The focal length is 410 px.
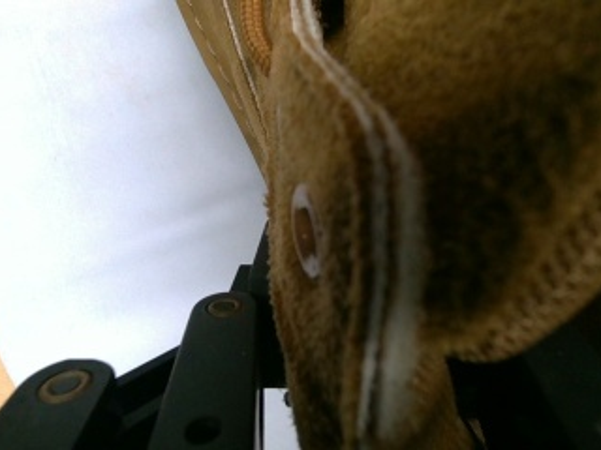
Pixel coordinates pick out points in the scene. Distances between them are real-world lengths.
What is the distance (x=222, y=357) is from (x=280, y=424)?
14.8 cm

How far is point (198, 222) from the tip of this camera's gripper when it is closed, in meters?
0.088

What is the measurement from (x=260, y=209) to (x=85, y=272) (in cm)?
8.0

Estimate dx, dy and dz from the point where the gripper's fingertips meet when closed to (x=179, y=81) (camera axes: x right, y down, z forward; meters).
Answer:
(-0.065, -0.067, 0.058)

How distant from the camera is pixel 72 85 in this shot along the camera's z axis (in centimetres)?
17.0

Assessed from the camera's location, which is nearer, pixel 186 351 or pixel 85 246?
pixel 186 351

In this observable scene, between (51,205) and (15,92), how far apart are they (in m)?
0.047

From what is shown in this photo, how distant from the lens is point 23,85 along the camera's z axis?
6.69 inches

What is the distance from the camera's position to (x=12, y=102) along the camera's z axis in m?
0.171

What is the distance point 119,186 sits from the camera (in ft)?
0.576

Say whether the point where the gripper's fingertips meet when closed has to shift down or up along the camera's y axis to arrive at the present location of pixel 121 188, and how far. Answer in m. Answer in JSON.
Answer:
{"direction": "up", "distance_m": 0.023}

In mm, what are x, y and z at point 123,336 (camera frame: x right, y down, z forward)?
(-78, 49, 183)

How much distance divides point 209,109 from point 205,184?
0.031 meters

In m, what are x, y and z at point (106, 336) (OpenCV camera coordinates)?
(-0.085, 0.049, 0.183)

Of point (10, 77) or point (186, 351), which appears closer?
point (186, 351)

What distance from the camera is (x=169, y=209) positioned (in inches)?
6.98

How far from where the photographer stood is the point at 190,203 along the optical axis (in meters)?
0.177

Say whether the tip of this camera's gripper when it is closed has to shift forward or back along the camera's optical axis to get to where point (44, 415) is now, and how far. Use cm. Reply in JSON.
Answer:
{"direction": "back", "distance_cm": 5.7}

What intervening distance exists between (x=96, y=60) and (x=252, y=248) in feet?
0.327

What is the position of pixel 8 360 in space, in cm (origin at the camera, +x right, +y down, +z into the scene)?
(-12.8, 6.0, 18.4)

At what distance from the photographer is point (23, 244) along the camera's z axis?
0.177 meters

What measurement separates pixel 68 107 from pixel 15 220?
5.3cm

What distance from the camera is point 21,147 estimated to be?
17.3cm

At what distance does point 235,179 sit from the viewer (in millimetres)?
176
